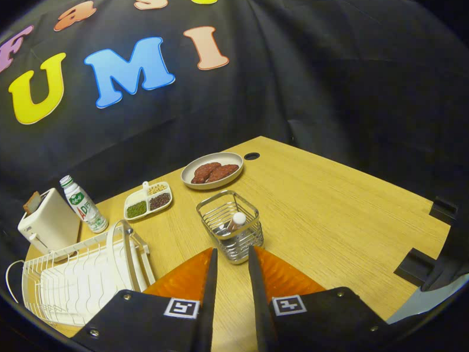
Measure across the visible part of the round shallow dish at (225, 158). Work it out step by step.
Actual size ≈ 19.7 cm
Edge pixels: (182, 181), (243, 161)
Size in the image = sqrt((243 - 182)^2 + (181 - 161)^2) = 64 px
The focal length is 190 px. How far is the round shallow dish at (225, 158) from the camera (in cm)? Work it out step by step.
Distance from the camera = focal length * actual size / size in the image = 190 * 19.7 / 64 = 58.5 cm
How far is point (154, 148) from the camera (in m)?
0.776
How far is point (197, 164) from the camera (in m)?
0.638
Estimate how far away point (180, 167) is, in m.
0.857
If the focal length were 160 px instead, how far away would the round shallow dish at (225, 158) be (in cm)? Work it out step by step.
Distance from the camera = focal length * actual size / size in the image = 160 * 19.7 / 64 = 49.2 cm
